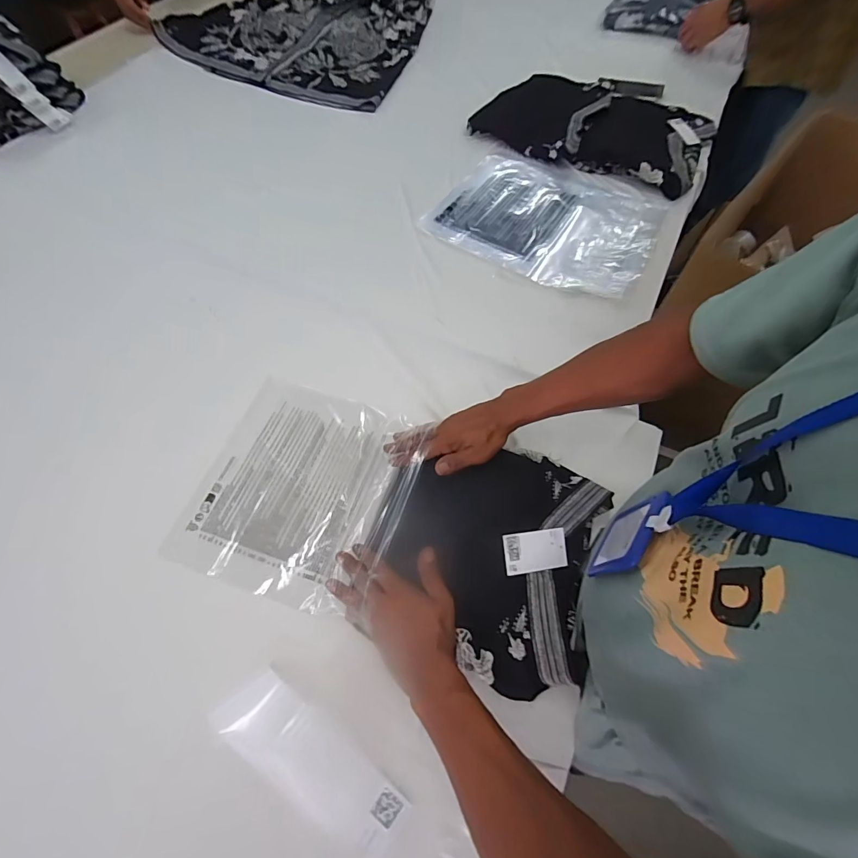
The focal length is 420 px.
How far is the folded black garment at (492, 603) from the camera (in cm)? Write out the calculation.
Opposite edges: (506, 450), (506, 699)
Actual size ≈ 30.1 cm
Size in pixels = 699 − 450 = 249 px
Depth = focal length × actual size / size in pixels = 420 × 30.1 / 249 = 50.8 cm
